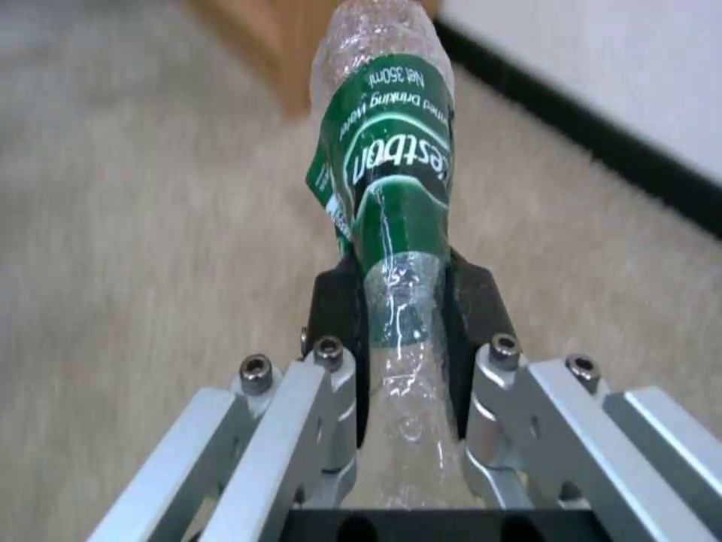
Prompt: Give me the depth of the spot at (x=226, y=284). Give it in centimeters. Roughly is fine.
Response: About 32 cm.

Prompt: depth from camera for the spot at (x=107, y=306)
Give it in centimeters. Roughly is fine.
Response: About 30 cm.

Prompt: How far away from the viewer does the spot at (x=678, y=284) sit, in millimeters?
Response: About 390 mm from the camera.

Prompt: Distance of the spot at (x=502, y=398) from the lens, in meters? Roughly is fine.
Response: 0.08 m from the camera.

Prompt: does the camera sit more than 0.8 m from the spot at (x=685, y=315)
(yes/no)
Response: no

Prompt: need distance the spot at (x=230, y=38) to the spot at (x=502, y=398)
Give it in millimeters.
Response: roughly 584 mm

